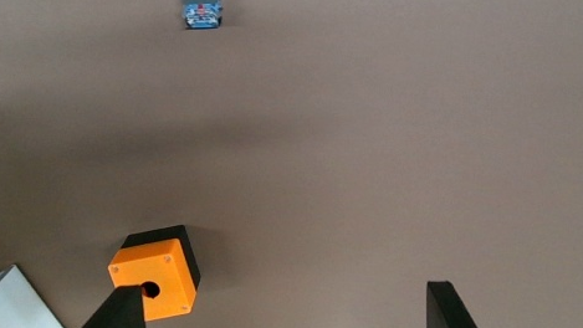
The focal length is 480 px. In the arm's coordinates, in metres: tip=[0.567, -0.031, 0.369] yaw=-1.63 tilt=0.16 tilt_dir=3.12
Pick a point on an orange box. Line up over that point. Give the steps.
Orange box: pixel (156, 266)
Going straight down, the gripper lands at: (301, 77)
Gap right in the image: about -0.160 m
Gap up in the image: about -0.192 m
Image right, in the arm's axes = (cos(yaw), sin(yaw)) = (cos(-1.63), sin(-1.63)) = (-0.059, -0.998)
Image up, in the arm's axes = (-sin(yaw), cos(yaw)) = (0.998, -0.059)
Move = gap right * image right + gap up * image up = -0.160 * (-0.059, -0.998) + (-0.192) * (0.998, -0.059) = (-0.182, 0.171) m
Target = tip + move = (0.567, -0.031) + (-0.182, 0.171) = (0.385, 0.140) m
Length of the move = sqrt((-0.182)^2 + 0.171^2) = 0.250 m
Lined up before the move (within 0.02 m)? 0.250 >= 0.02, so no
